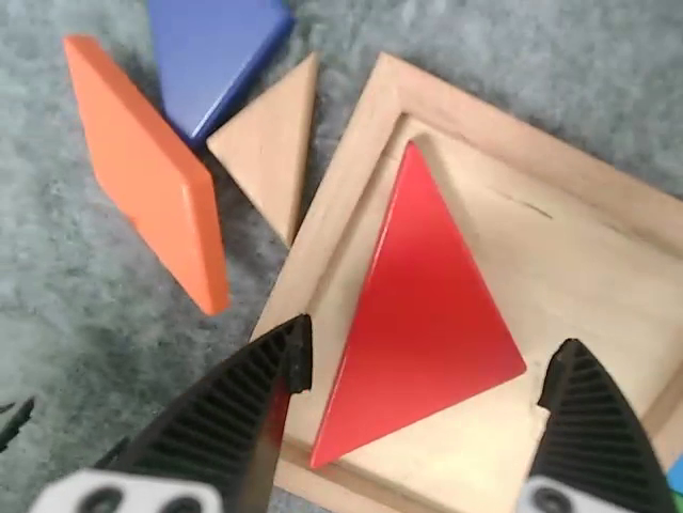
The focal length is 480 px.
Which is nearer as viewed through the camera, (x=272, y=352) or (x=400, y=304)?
(x=272, y=352)

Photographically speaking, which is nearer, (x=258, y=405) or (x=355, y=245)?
(x=258, y=405)

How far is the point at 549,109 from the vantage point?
12.3cm

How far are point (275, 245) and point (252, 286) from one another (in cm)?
1.4

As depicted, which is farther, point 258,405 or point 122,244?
point 122,244

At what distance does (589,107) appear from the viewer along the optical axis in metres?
0.122

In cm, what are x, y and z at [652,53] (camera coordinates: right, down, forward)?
(7.4, -5.0, 11.8)

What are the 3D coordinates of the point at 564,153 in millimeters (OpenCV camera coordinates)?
(51, -25, 117)

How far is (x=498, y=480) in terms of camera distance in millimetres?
148

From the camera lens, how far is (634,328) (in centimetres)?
13.3

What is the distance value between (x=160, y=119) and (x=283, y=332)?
0.061 metres

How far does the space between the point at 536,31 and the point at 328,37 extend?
0.169ft

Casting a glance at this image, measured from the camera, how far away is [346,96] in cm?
12.5

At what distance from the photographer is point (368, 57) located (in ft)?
0.402

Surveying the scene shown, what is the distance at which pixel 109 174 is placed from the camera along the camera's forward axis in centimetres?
12.9

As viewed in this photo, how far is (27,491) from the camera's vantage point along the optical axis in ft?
0.521

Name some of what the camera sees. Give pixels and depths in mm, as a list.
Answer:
- small natural-wood triangle (268,144): 125 mm
- orange parallelogram (144,172): 119 mm
- blue triangle (208,48): 119 mm
- large red triangle (422,322): 129 mm

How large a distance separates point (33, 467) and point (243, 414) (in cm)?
11.3
